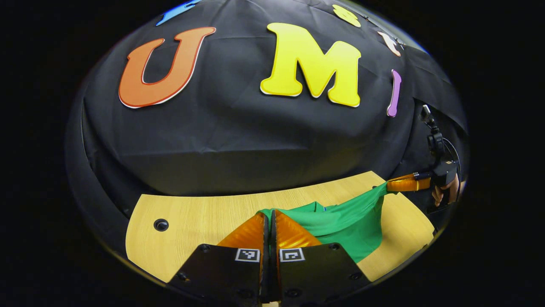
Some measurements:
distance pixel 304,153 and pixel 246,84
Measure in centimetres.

about 26.9 centimetres

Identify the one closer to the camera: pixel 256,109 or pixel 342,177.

pixel 256,109

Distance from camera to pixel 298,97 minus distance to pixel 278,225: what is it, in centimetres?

about 21.4 centimetres

